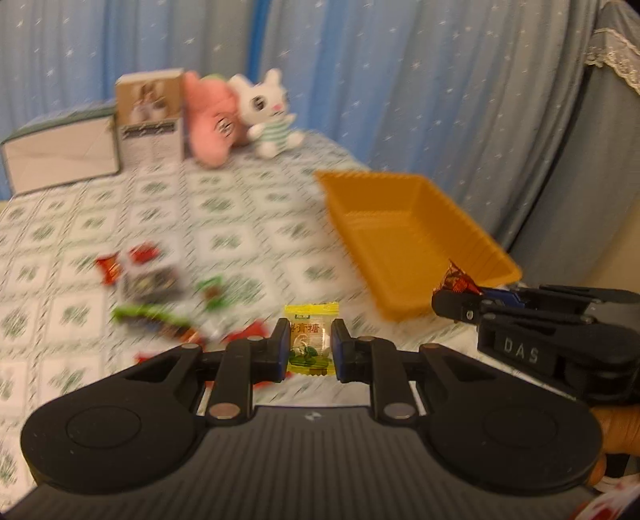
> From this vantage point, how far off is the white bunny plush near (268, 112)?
Roughly 54.3 cm
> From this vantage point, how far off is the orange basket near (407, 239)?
Roughly 45.4 cm
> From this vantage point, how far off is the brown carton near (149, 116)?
Roughly 46.4 cm
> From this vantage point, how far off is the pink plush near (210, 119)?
Roughly 53.2 cm
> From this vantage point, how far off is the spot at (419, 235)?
Roughly 46.9 cm
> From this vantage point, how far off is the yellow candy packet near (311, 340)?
Roughly 13.5 cm
